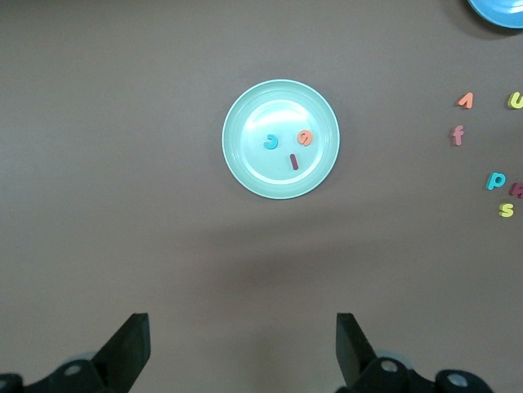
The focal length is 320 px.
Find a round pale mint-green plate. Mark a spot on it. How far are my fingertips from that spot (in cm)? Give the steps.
Where the fingertips would meet: pixel (244, 320), depth ~ 16.4 cm
Round pale mint-green plate: pixel (279, 108), depth ~ 54.1 cm
Ahead = object depth - fingertip depth = 54.1 - 16.4 = 37.7 cm
Right of the fingertips ~ 3.6 cm
Down from the fingertips ~ -21.9 cm
Total distance = sqrt(ahead**2 + right**2 + down**2) = sqrt(37.7**2 + 3.6**2 + (-21.9)**2) = 43.7 cm
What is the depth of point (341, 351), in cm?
13.8
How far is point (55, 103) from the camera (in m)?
0.559
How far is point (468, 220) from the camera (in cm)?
56.7
